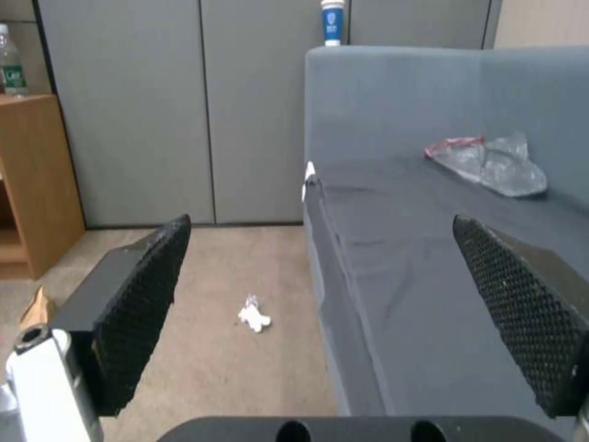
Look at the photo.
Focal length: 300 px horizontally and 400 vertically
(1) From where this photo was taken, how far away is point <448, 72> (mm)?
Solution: 1084
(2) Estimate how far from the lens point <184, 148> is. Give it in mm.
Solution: 1289
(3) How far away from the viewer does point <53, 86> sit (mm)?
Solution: 1180
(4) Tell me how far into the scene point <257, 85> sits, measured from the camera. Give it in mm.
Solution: 1217
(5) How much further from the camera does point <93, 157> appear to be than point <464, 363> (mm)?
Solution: 946
